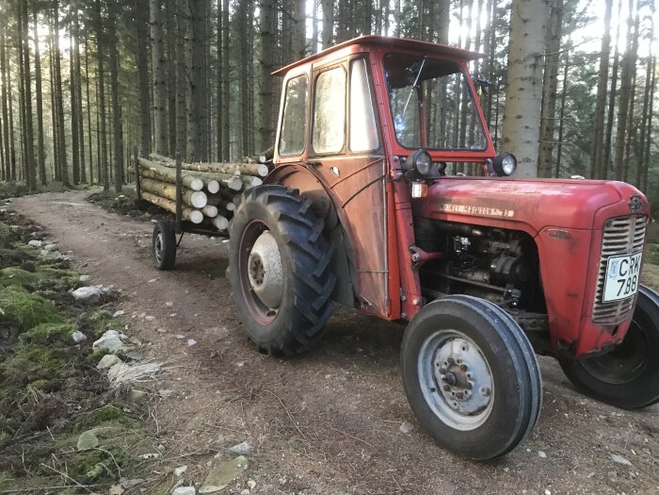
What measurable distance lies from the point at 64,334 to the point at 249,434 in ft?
7.81

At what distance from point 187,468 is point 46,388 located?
1.44 m

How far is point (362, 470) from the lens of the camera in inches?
105

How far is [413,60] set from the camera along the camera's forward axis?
3891 millimetres

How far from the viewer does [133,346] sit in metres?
4.38

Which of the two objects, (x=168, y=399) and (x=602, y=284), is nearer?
(x=602, y=284)

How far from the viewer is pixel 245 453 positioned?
281 centimetres

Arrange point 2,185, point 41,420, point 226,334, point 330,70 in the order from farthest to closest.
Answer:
1. point 2,185
2. point 226,334
3. point 330,70
4. point 41,420

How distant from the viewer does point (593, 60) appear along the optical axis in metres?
21.0

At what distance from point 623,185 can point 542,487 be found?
1.82 m

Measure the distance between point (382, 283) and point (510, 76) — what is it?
372 cm

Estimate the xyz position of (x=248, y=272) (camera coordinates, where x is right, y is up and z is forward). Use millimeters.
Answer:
(-814, -254, 4719)

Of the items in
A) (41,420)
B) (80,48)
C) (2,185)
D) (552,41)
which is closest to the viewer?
(41,420)

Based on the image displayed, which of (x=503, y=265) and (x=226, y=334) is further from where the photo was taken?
(x=226, y=334)

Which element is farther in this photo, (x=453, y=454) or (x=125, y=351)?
(x=125, y=351)

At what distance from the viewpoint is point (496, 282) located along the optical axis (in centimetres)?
326

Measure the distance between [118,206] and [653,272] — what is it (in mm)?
12965

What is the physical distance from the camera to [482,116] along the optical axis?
4258 mm

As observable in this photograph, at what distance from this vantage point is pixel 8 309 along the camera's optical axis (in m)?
4.37

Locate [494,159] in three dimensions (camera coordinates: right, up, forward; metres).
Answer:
(1.46, 0.77, 4.17)

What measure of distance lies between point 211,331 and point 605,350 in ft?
11.5

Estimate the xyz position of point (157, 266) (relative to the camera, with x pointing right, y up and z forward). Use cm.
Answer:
(-258, -28, 709)

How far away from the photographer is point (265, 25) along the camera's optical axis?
995 centimetres
